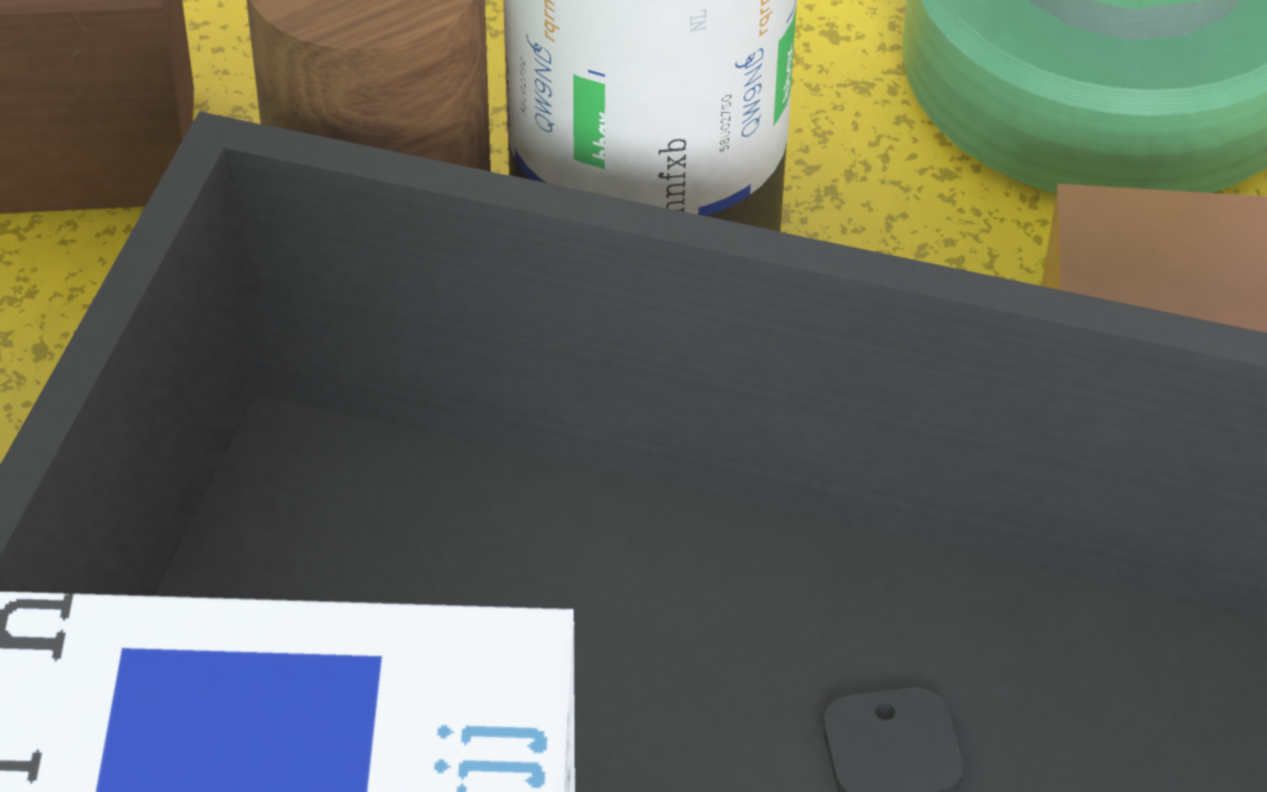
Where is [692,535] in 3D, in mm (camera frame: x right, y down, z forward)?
(12, 28, 603)

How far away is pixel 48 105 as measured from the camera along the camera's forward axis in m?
0.64

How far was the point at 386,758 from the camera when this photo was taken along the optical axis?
0.30 m

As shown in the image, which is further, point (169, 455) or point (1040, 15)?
point (1040, 15)

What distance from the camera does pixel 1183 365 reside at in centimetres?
54.4

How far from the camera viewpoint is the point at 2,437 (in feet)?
2.04

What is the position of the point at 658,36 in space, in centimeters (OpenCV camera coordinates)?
(0.5, -7.0, 57.2)

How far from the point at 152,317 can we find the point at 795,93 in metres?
0.20

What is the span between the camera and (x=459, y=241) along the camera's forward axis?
0.57 metres

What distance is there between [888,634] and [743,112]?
0.11 meters

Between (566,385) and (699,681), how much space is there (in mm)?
67

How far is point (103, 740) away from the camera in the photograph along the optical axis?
29.7 cm

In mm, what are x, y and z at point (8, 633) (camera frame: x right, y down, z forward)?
(-65, 25, 306)

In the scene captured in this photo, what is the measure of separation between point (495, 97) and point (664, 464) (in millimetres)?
128

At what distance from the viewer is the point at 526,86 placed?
600 millimetres

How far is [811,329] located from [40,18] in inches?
7.21

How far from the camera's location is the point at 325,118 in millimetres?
593

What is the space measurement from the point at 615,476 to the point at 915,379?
0.252ft

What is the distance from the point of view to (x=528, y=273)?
0.58m

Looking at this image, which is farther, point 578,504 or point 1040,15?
point 1040,15

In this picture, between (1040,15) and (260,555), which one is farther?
(1040,15)
